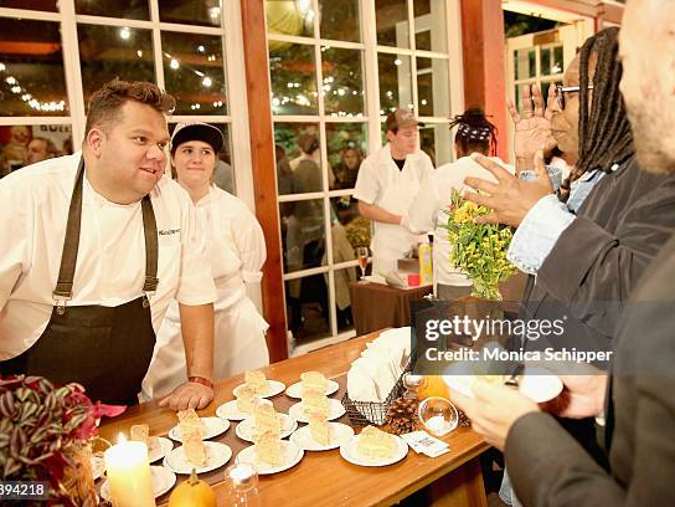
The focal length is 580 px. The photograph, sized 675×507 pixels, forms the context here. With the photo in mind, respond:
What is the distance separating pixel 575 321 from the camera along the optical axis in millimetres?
1208

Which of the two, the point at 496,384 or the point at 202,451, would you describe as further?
the point at 202,451

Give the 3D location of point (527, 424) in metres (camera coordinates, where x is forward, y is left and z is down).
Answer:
(0.79, -0.26, 0.23)

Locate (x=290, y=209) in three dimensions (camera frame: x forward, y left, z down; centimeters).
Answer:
(443, 35, -34)

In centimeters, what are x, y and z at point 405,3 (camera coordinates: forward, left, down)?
(515, -60, -222)

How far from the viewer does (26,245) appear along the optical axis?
176 centimetres

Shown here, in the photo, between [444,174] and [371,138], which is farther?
[371,138]

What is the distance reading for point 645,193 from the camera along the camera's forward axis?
1.04 m

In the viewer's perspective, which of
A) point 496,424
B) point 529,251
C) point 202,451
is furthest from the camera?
point 202,451

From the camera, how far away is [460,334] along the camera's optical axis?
1.61 meters

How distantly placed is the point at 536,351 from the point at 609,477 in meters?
0.65

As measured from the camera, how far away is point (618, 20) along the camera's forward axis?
24.1 feet

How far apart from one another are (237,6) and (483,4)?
2.56 meters

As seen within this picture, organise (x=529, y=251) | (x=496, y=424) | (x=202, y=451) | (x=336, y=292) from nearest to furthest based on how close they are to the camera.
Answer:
(x=496, y=424) < (x=529, y=251) < (x=202, y=451) < (x=336, y=292)

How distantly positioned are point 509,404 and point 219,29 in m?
3.70

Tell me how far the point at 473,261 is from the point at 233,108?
275 centimetres

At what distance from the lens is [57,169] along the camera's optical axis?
1902mm

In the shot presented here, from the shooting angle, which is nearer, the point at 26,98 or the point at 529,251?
the point at 529,251

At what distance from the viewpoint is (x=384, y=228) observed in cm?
448

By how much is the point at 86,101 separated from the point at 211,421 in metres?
2.53

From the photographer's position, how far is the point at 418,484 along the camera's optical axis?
1.33m

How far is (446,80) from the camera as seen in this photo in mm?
5620

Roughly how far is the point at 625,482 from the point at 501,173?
0.70 metres
